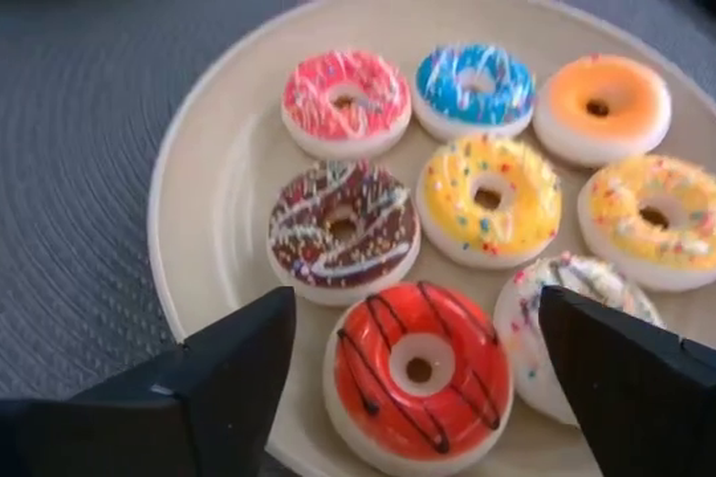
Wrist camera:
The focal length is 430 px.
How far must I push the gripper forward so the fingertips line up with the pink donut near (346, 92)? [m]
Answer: 0.08 m
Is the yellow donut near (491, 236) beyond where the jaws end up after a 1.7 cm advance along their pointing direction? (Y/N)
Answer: Y
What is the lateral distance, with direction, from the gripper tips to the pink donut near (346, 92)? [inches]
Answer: left 1 in
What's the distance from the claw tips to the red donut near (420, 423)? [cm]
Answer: 3 cm
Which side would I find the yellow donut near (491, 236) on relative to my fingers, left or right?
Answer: right
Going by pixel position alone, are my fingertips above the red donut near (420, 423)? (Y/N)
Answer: Y
